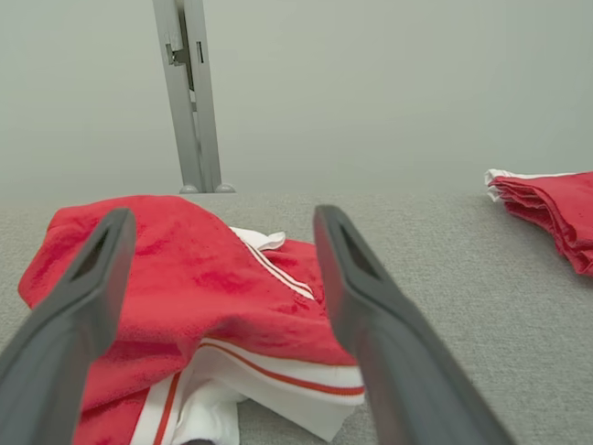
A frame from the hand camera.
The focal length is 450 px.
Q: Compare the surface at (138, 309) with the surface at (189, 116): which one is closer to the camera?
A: surface at (138, 309)
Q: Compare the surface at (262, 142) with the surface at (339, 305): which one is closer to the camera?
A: surface at (339, 305)
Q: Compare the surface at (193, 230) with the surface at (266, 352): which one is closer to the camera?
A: surface at (266, 352)
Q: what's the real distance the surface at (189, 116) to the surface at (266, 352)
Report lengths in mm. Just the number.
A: 643
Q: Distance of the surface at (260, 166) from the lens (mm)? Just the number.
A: 831
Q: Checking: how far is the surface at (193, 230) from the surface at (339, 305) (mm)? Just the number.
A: 210
